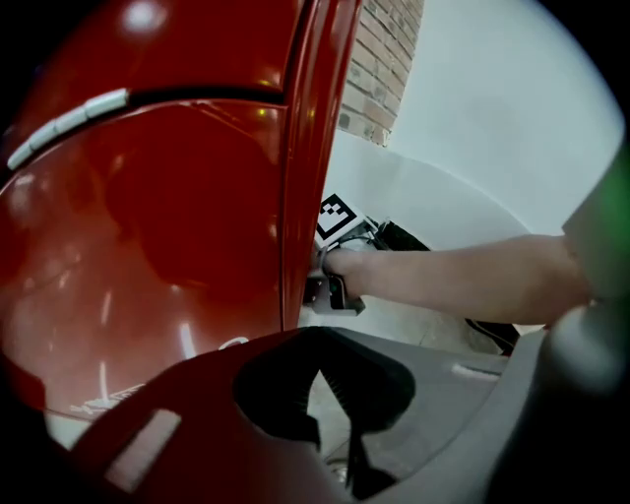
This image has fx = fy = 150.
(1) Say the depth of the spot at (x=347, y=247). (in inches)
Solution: 7.7 inches.
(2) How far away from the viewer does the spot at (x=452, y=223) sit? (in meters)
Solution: 0.375 meters.
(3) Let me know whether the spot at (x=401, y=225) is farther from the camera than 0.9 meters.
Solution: No.
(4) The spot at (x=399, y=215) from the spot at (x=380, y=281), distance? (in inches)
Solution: 17.4 inches.
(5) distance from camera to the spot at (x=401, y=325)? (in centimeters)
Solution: 31.8 centimeters.
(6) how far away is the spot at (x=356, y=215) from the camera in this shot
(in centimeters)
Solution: 17.5 centimeters.
